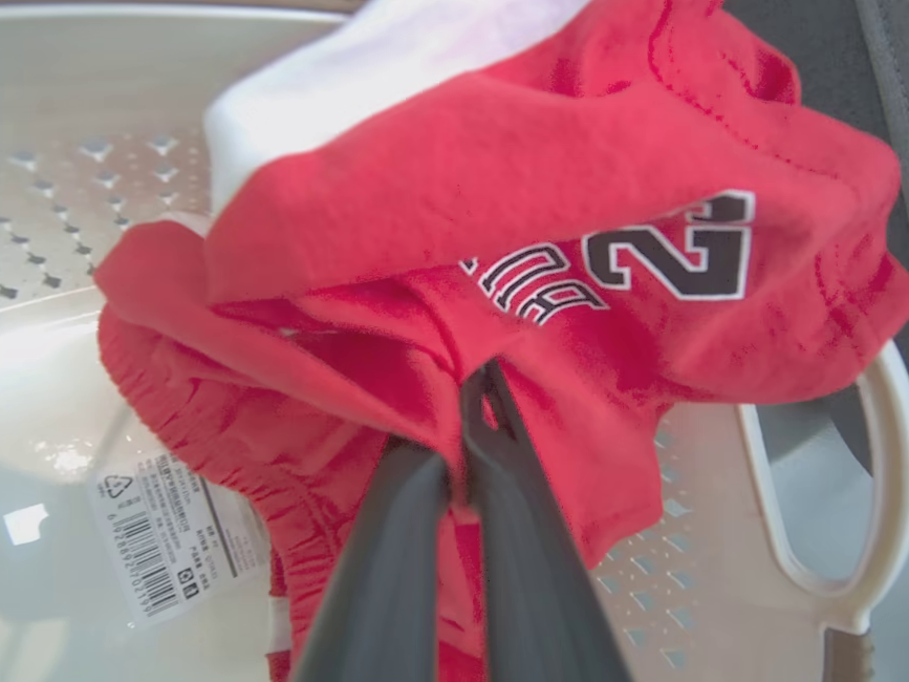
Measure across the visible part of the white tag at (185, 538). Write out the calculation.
Real span ~ 5.9 cm
Edges: (156, 456), (207, 597)
Span in the image = sqrt((207 - 156)**2 + (597 - 456)**2) = 150 px
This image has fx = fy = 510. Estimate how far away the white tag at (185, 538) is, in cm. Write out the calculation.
Distance = focal length * real span / span in the image = 510 * 5.9 / 150 = 20.1 cm
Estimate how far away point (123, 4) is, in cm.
7.8
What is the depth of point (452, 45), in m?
0.091
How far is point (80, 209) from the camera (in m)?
0.131
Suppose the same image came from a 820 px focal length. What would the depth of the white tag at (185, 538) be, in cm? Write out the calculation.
Distance = focal length * real span / span in the image = 820 * 5.9 / 150 = 32.3 cm
